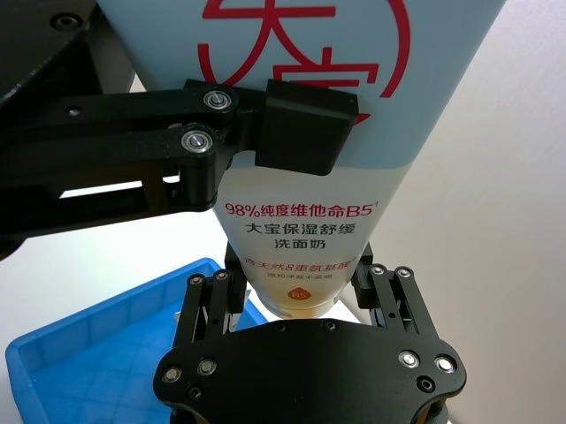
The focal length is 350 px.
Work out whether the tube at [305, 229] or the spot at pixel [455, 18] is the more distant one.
The tube at [305, 229] is deeper.
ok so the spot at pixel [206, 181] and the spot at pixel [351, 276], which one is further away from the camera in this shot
I think the spot at pixel [351, 276].
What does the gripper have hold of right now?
A squeeze tube of face wash
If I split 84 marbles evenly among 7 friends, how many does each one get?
12 marbles
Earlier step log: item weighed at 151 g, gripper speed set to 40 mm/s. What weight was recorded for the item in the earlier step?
The item was recorded at 151 g.
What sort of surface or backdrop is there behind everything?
It's a plain, pale white-to-beige background with no clear markings.
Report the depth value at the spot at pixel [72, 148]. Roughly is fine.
I'd say 7 centimetres.
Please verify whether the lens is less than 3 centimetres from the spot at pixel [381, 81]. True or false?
False
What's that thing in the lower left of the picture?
A blue plastic bin
